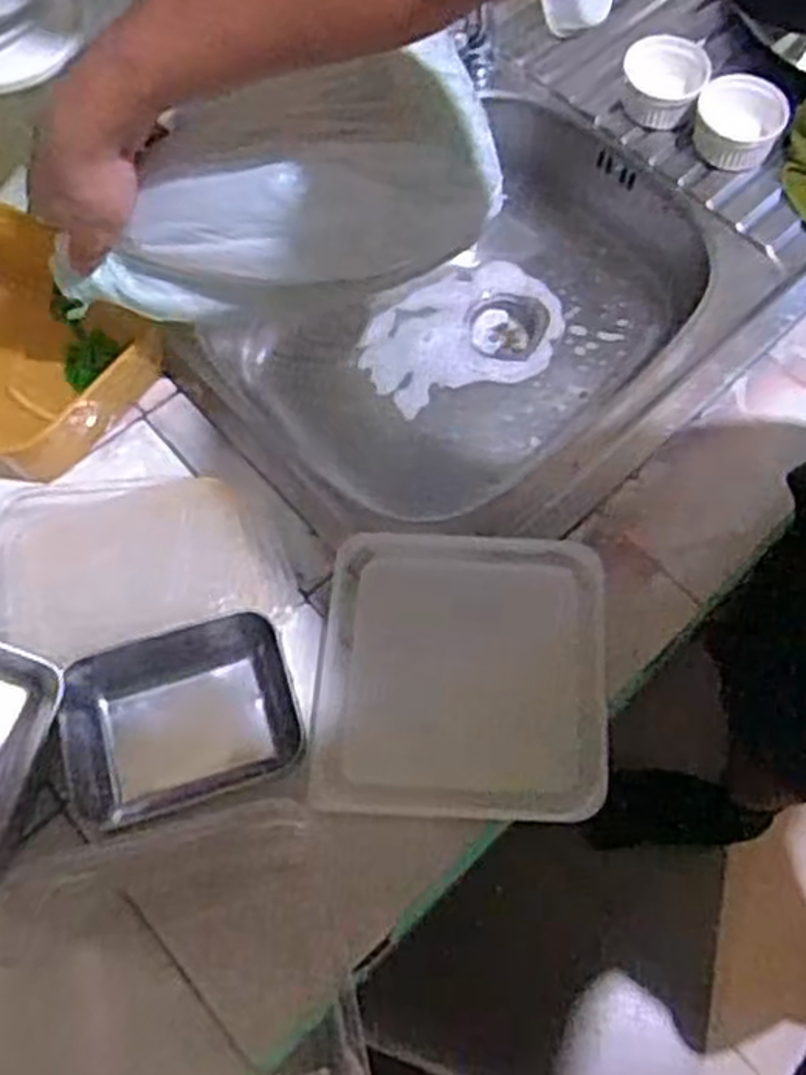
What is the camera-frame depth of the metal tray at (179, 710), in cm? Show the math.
Edge pixels: (61, 760), (292, 683)
Physical size parallel to the image plane ≈ 15.2 cm
Size in the image = √((292 − 61)² + (760 − 683)²) = 243 px
Focal length ≈ 990 px
Distance = focal length × physical size ÷ size in the image = 990 × 15.2 ÷ 243 = 61.9 cm
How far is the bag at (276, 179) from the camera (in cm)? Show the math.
Edge pixels: (53, 265), (496, 148)
Physical size parallel to the image plane ≈ 28.3 cm
Size in the image = √((496 − 53)² + (265 − 148)²) = 458 px
Distance = focal length × physical size ÷ size in the image = 990 × 28.3 ÷ 458 = 61.2 cm
